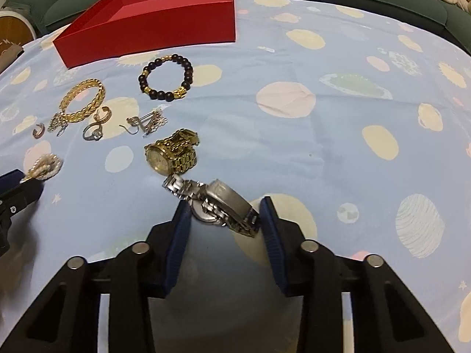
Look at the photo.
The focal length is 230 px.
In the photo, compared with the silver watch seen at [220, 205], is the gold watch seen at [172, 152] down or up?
up
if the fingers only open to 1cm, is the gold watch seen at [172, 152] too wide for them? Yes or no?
Yes
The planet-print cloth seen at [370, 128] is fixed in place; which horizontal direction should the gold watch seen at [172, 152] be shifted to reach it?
right
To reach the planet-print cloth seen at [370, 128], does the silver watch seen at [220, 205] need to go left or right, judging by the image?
right
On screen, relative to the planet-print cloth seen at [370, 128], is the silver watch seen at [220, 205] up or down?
down
